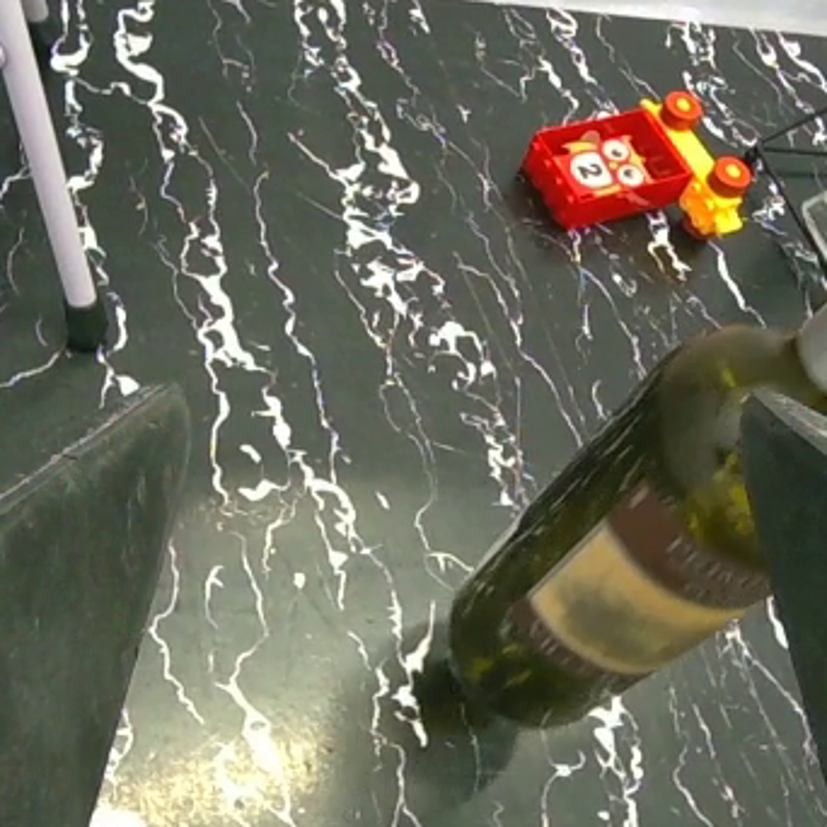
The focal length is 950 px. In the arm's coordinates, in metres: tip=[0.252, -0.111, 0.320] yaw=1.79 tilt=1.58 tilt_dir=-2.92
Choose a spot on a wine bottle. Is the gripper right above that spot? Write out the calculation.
Wine bottle: at (629, 562)
Spot straight below the gripper: (197, 814)
Gap right in the image ≈ 0.098 m
Gap up in the image ≈ 0.043 m
Image right, in the arm's axes = (cos(yaw), sin(yaw)) = (cos(1.79), sin(1.79)) = (-0.217, 0.976)
Image up, in the arm's axes = (-sin(yaw), cos(yaw)) = (-0.976, -0.217)
Move = gap right × image right + gap up × image up = 0.098 × (-0.217, 0.976) + 0.043 × (-0.976, -0.217) = (-0.063, 0.086) m
Goal = tip + move = (0.252, -0.111) + (-0.063, 0.086) = (0.189, -0.025) m
Length of the move = √((-0.063)² + 0.086²) = 0.107 m
Lined up (within 0.02 m)? 0.107 ≥ 0.02, so no
